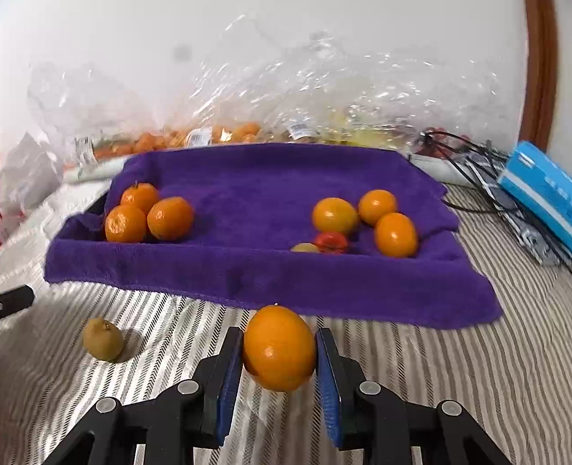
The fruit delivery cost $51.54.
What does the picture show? A gripper is at an orange fruit on a striped cloth, in front of a purple cloth-covered area holding more fruit, with clear plastic bags behind.
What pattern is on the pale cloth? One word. Striped
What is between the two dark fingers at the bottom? It is a round orange fruit.
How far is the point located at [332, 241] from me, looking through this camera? 18.6 centimeters
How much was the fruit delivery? The fruit delivery cost $51.54.
